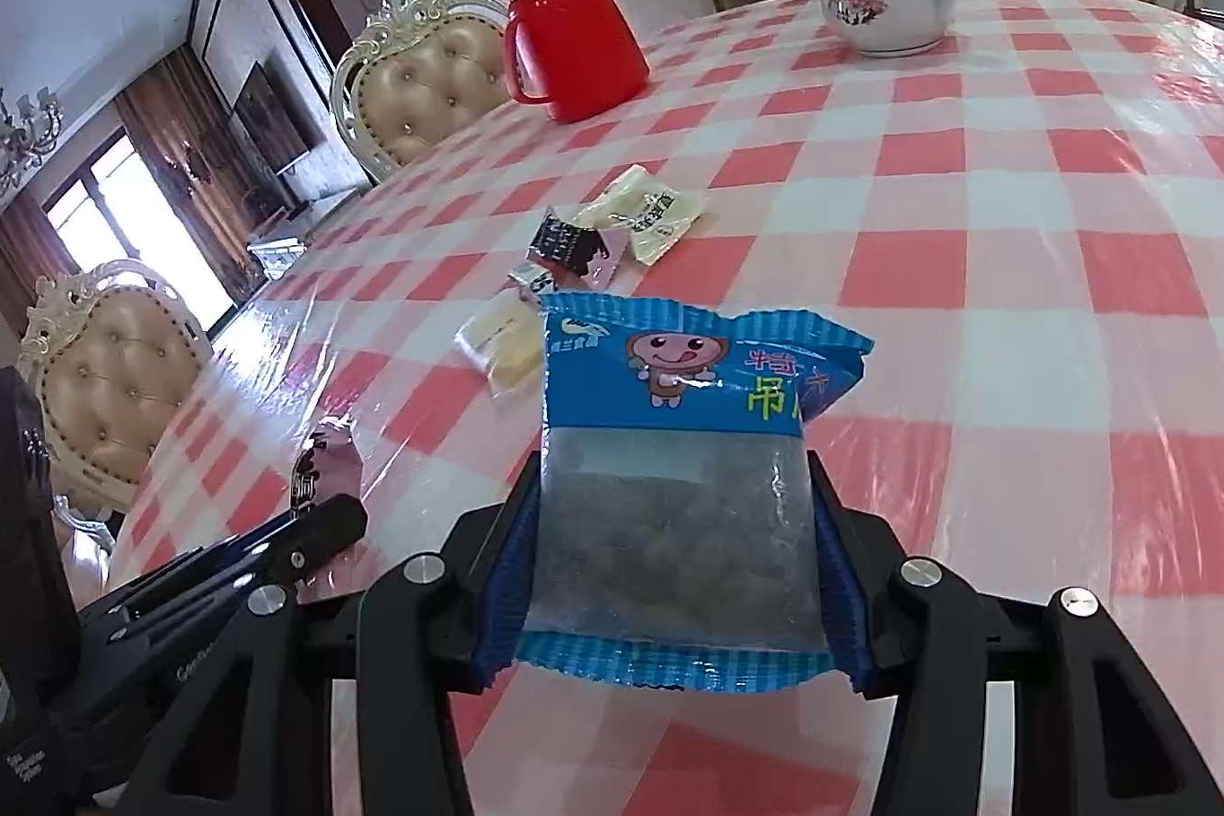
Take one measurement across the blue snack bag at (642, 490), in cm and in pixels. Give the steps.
True size: about 5.2 cm
Endpoints: (542, 482), (812, 505)
Apparent size = sqrt((812 - 542)^2 + (505 - 482)^2) = 271 px
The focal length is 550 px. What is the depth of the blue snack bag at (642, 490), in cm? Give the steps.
Depth = focal length * true size / apparent size = 550 * 5.2 / 271 = 10.6 cm
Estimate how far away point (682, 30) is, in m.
0.858
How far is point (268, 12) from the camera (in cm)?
202.7
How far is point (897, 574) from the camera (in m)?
0.073
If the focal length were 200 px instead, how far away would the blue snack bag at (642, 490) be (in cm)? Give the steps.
Depth = focal length * true size / apparent size = 200 * 5.2 / 271 = 3.8 cm
